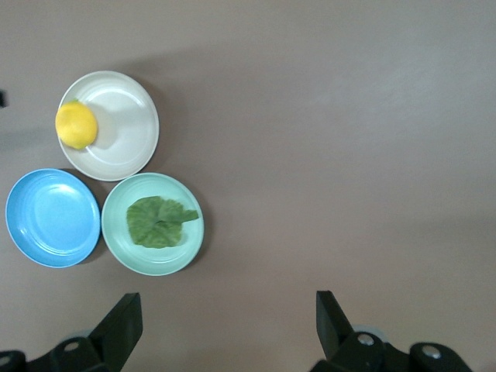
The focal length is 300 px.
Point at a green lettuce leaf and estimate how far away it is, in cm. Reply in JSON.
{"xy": [156, 218], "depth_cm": 56.4}
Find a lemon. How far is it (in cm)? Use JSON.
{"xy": [76, 125], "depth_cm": 52.4}
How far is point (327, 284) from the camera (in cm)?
56.2
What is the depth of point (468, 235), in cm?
52.3
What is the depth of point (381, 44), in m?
0.496
